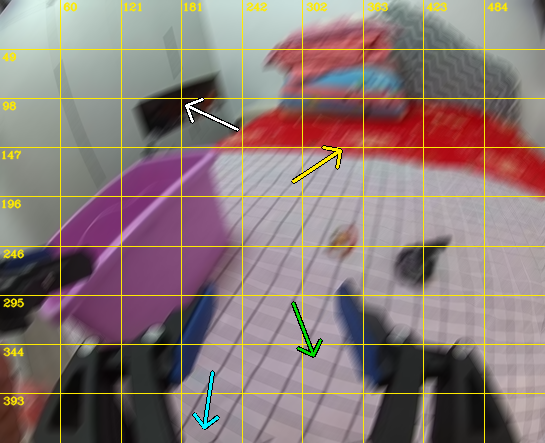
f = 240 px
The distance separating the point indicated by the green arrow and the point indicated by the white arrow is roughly 247.6 cm.
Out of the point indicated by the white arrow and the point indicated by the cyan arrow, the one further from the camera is the point indicated by the white arrow.
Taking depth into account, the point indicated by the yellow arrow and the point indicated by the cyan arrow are 81.5 cm apart.
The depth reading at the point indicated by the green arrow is 26.4 cm.
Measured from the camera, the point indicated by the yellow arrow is 75.6 cm away.
